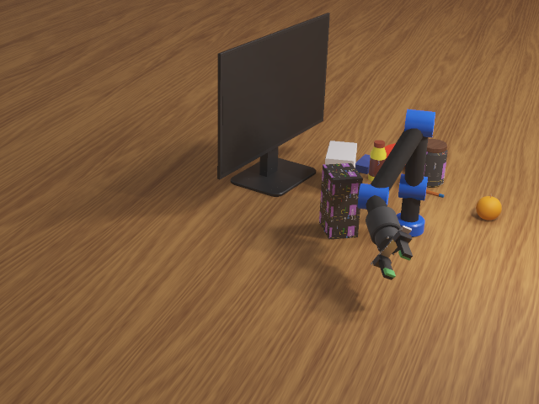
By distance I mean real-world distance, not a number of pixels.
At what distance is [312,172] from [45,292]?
88.9 cm

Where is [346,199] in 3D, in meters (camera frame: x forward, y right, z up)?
(2.019, 0.185, 0.005)

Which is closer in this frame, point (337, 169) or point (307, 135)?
point (337, 169)

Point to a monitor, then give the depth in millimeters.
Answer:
(270, 104), 2251 millimeters

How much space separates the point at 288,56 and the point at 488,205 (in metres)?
0.656

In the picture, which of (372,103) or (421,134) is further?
(372,103)

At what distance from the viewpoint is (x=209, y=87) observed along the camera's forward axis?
10.090 ft

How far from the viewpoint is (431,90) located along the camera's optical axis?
3.126 meters

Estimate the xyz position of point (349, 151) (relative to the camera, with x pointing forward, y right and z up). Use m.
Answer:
(2.318, 0.219, 0.140)

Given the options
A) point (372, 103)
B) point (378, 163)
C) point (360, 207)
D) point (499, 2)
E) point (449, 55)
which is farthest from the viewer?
point (499, 2)

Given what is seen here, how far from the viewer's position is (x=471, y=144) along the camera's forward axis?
2652 millimetres

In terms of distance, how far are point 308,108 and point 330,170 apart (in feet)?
1.465

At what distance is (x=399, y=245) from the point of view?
1.760 m

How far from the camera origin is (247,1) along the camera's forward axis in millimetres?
4356

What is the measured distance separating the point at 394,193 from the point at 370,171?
0.103 m

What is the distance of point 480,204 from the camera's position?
216.0 centimetres

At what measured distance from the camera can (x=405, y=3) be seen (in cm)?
441.3

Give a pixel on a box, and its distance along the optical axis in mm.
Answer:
(339, 200), 2016 mm

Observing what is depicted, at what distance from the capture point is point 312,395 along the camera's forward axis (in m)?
1.526
